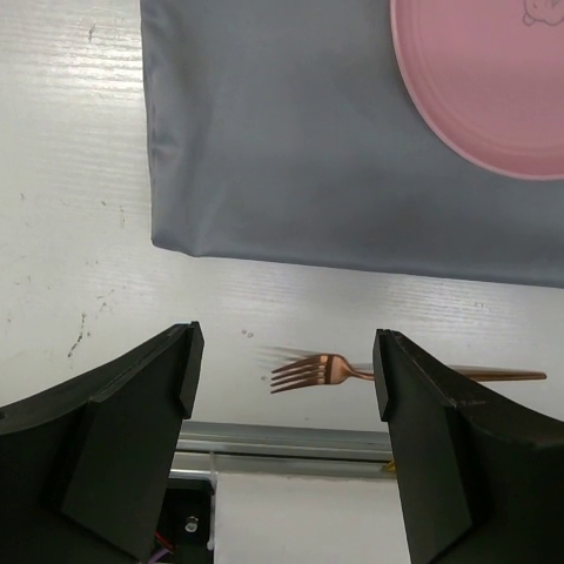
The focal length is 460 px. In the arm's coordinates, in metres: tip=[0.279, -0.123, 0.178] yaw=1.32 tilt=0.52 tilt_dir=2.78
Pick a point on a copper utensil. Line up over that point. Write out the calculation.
Copper utensil: at (317, 369)
Spot straight below the gripper: (280, 223)
Error right in the picture ≈ 0.027 m
Error up in the picture ≈ -0.116 m
Picture right, in the arm's axes = (cos(yaw), sin(yaw)) = (cos(1.32), sin(1.32)) = (0.248, 0.969)
Picture up, in the arm's axes = (-sin(yaw), cos(yaw)) = (-0.969, 0.248)
Move = error right · picture right + error up · picture up = 0.027 · (0.248, 0.969) + (-0.116) · (-0.969, 0.248) = (0.119, -0.003) m
Target = tip + move = (0.279, -0.123) + (0.119, -0.003) = (0.398, -0.126) m
Length of the move = √(0.119² + (-0.003)²) = 0.119 m
Lined up already (within 0.02 m)? 0.119 ≥ 0.02, so no
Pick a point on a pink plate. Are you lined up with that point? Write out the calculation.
Pink plate: at (542, 88)
Spot straight below the gripper: (280, 223)
Error right in the picture ≈ 0.157 m
Error up in the picture ≈ 0.083 m
Picture right, in the arm's axes = (cos(yaw), sin(yaw)) = (cos(1.32), sin(1.32)) = (0.248, 0.969)
Picture up, in the arm's axes = (-sin(yaw), cos(yaw)) = (-0.969, 0.248)
Move = error right · picture right + error up · picture up = 0.157 · (0.248, 0.969) + 0.083 · (-0.969, 0.248) = (-0.041, 0.173) m
Target = tip + move = (0.279, -0.123) + (-0.041, 0.173) = (0.238, 0.050) m
Length of the move = √((-0.041)² + 0.173²) = 0.178 m
Lined up (within 0.02 m)? 0.178 ≥ 0.02, so no
